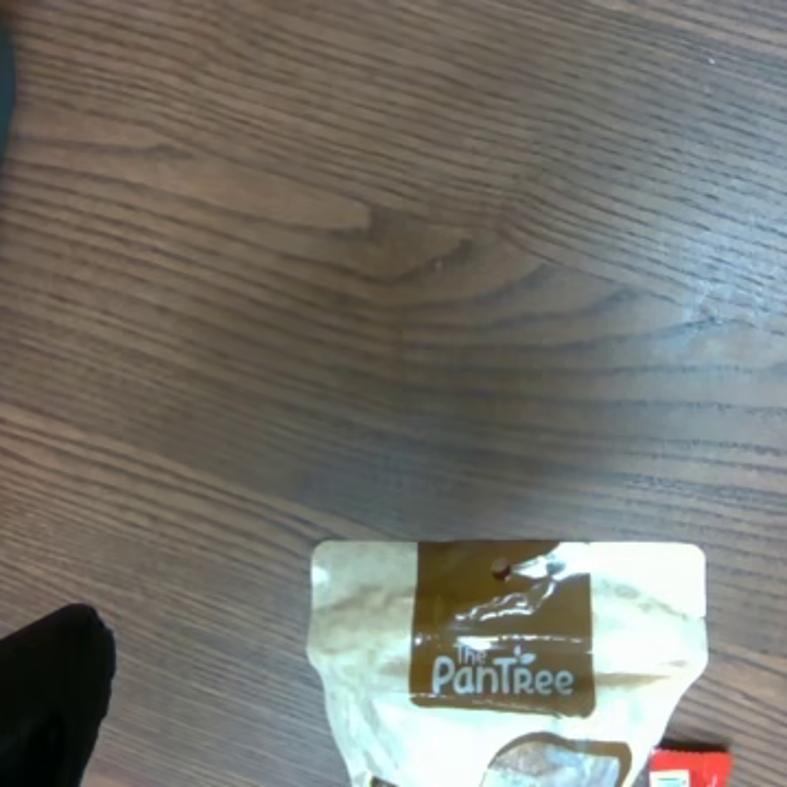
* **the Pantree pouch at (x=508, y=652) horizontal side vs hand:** right
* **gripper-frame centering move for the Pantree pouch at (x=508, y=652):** 13mm right; 135mm down
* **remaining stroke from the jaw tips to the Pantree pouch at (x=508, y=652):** 129mm
